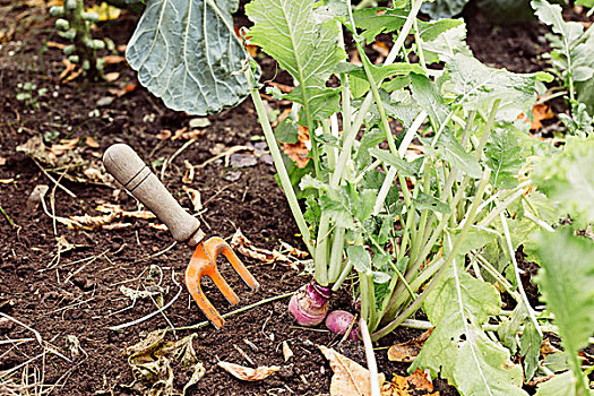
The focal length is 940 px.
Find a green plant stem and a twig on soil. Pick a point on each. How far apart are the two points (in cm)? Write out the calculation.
Green plant stem: pixel (280, 164), depth: about 120.4 cm
Twig on soil: pixel (237, 311), depth: about 123.4 cm
Gap in the image plane: about 20.1 cm
Depth gap = 123.4 - 120.4 = 3.0 cm
Distance = sqrt(gap in the image plane^2 + depth gap^2) = sqrt(20.1^2 + 3.0^2) = 20.3 cm
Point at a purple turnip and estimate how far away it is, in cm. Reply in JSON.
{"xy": [310, 304], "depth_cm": 119.9}
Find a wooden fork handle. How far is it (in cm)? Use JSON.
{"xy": [151, 192], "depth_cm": 117.7}
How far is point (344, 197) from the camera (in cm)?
107.2
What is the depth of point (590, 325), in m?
0.839
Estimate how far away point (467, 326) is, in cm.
111.2
